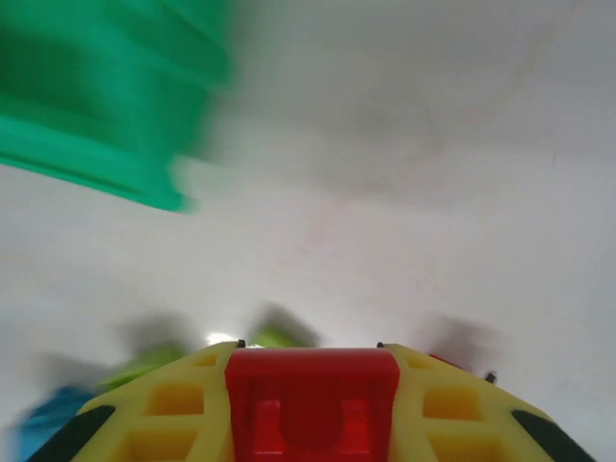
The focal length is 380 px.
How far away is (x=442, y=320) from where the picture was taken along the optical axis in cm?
17.4

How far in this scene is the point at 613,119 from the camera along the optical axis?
0.147 m

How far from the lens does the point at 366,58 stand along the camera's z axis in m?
0.153

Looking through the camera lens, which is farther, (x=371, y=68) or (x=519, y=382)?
(x=519, y=382)

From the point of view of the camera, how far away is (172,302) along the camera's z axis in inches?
7.45

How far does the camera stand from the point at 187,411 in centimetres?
6.9

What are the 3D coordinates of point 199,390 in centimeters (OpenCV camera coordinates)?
(-2.0, 2.9, 6.9)

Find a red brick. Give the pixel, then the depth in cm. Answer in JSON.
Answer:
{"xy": [311, 390], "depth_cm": 6.2}

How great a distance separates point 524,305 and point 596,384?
0.052 metres

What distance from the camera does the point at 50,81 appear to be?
0.552 ft

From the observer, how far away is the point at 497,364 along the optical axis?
0.577 feet

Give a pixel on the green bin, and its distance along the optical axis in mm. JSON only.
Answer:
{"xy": [86, 106], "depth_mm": 169}

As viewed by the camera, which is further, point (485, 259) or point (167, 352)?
point (167, 352)

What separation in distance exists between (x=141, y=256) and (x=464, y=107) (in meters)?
0.162

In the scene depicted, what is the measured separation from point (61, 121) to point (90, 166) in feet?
0.066

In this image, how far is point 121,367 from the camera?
20.2 centimetres

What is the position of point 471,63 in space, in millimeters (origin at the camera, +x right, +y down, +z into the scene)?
(66, -67, 149)

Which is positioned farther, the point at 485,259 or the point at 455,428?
the point at 485,259
